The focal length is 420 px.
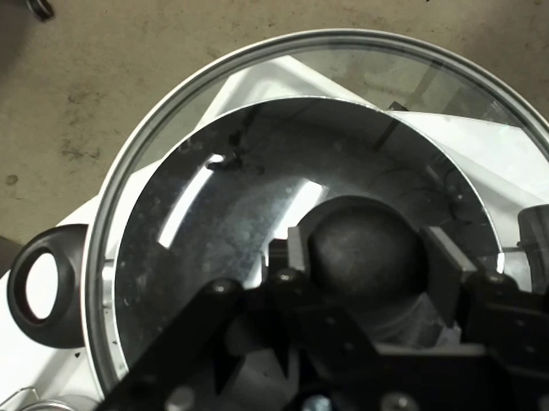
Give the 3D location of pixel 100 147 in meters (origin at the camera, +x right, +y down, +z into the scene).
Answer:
(-0.502, -0.168, 1.226)

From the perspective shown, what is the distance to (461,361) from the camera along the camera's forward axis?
94mm

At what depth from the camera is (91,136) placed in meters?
1.234

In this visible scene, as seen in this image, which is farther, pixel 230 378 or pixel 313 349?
pixel 230 378

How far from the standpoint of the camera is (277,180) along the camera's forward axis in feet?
0.797

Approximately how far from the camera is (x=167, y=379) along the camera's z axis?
86 mm

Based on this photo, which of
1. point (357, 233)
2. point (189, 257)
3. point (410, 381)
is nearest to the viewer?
point (410, 381)

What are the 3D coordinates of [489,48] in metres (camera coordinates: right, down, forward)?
(0.595, -0.435, 1.151)

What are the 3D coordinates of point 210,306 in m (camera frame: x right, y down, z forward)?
(-0.016, 0.026, 0.109)

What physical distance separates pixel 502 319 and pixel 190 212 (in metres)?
0.173

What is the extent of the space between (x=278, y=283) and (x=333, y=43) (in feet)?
0.533

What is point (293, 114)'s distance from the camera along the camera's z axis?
23.7cm

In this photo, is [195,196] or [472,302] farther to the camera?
[195,196]

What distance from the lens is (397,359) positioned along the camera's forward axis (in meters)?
0.086

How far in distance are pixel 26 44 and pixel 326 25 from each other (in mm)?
913

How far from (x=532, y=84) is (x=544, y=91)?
0.037 metres

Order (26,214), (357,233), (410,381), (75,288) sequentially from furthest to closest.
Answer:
(26,214)
(75,288)
(357,233)
(410,381)

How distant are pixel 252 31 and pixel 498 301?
48.54 inches

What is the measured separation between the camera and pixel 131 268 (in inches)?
8.96

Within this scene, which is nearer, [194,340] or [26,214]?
[194,340]

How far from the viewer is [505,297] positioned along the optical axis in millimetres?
114

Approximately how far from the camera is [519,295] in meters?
0.118

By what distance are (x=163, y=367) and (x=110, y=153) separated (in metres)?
1.231
